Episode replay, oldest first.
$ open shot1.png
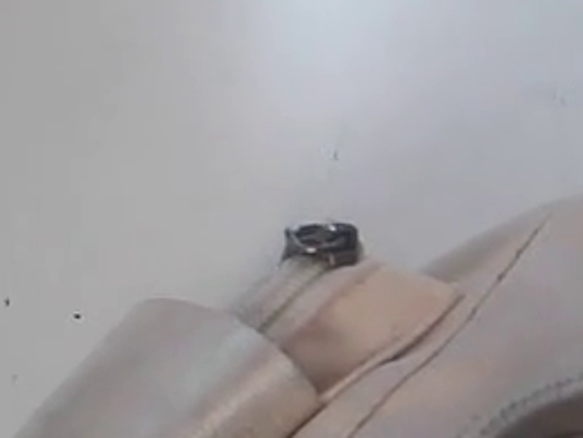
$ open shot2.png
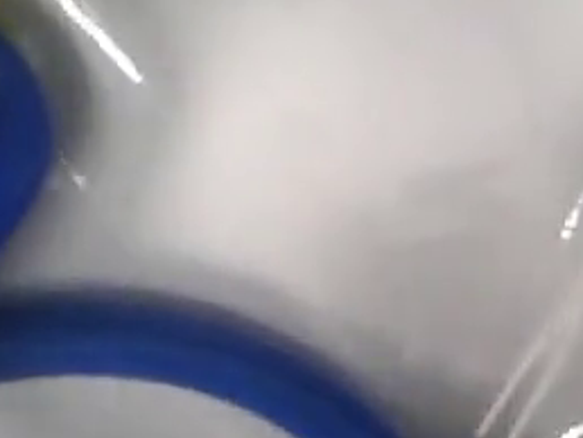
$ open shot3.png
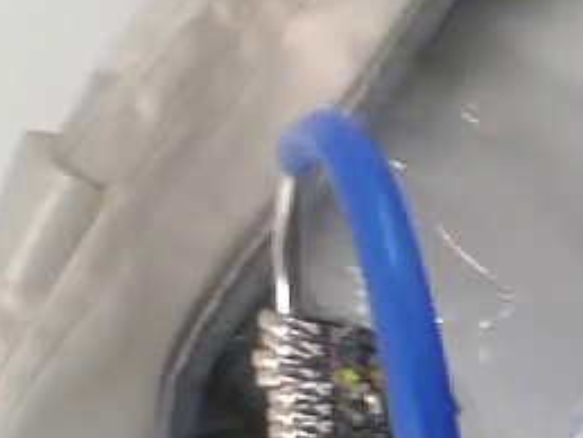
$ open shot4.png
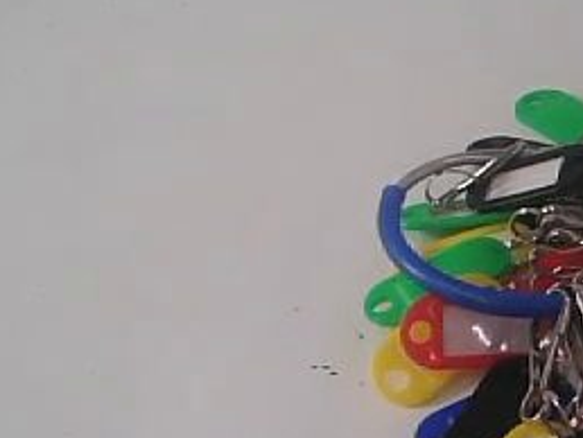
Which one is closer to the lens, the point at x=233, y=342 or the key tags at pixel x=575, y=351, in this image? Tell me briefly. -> That would be the key tags at pixel x=575, y=351.
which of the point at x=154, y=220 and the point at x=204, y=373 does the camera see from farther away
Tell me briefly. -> The point at x=154, y=220 lies farther out.
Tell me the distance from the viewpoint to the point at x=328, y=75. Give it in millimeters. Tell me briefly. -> Estimated at 453 millimetres.
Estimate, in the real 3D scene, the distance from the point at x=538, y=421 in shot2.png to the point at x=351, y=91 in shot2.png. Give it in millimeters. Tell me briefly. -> It's about 39 millimetres.
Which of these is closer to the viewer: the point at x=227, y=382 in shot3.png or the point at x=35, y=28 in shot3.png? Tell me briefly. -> I'd say the point at x=227, y=382 in shot3.png.
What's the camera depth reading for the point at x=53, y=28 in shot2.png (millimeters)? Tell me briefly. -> About 105 millimetres from the camera.
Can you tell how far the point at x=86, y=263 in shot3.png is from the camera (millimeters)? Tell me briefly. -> The depth is 353 millimetres.
